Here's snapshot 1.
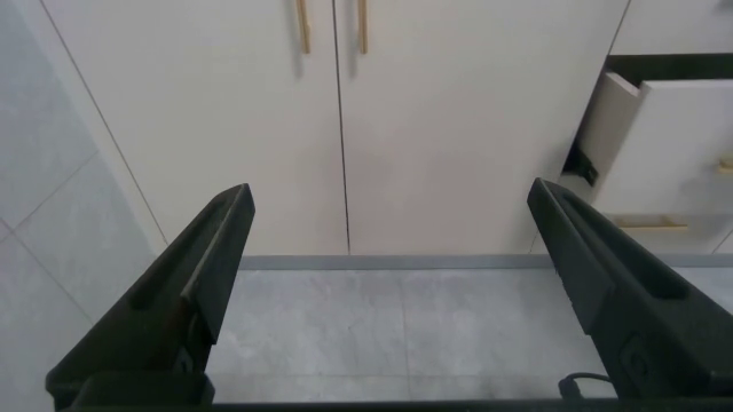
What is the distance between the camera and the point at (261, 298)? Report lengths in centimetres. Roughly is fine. Looks like 91 cm.
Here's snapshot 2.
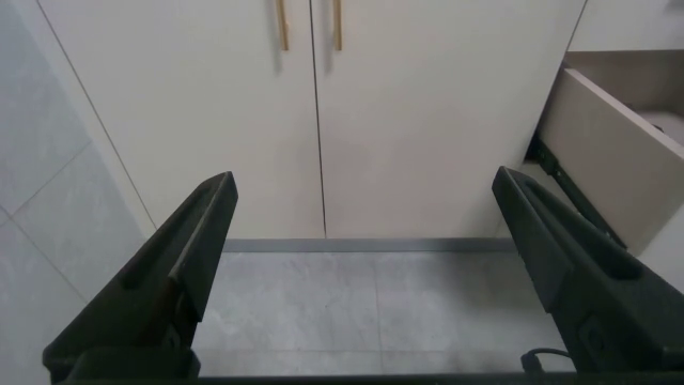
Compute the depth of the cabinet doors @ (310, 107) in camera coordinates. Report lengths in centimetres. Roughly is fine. It's 63 cm away.
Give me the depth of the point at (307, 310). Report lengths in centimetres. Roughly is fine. About 85 cm from the camera.
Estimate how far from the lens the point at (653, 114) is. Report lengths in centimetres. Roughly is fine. Looks like 67 cm.
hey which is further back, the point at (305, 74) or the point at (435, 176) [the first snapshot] I think the point at (435, 176).
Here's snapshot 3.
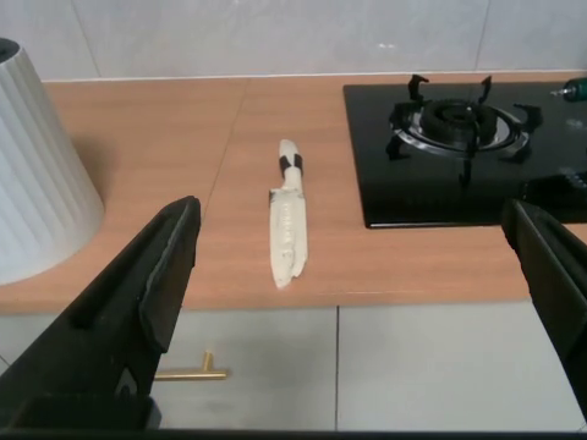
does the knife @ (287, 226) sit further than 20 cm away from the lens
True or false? True.
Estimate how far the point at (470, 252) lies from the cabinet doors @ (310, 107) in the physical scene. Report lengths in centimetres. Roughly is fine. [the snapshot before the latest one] The distance is about 62 cm.
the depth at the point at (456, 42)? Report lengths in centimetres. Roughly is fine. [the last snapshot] It's roughly 80 cm from the lens.
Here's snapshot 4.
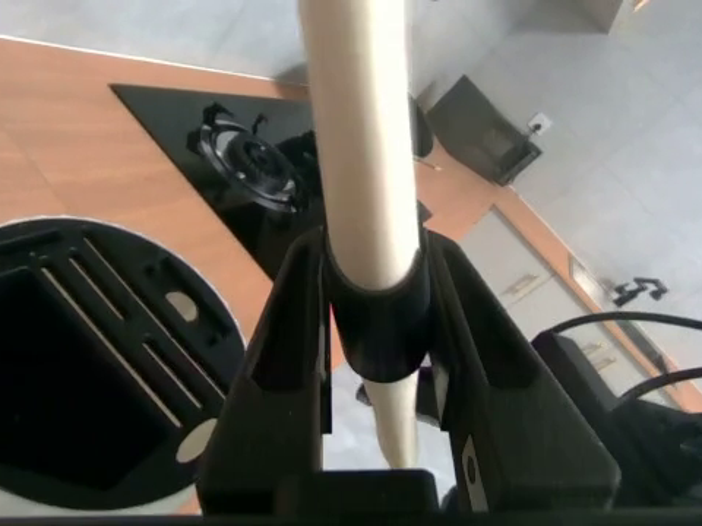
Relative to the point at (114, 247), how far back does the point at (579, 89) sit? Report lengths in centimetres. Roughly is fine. Just about 140 cm.
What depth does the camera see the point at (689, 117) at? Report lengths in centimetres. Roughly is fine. 151 cm, roughly.
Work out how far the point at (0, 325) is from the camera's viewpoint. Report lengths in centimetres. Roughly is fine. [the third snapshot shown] About 44 cm.
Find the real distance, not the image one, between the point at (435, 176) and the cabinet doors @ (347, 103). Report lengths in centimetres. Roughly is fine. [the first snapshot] Estimated: 22 cm.
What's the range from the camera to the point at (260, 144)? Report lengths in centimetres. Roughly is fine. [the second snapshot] Depth: 68 cm.
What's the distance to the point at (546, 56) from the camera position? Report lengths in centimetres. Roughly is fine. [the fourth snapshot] Roughly 165 cm.
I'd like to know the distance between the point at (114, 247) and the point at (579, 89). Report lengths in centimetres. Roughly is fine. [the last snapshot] Roughly 176 cm.
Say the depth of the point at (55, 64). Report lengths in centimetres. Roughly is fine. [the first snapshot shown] Somewhere near 55 cm.
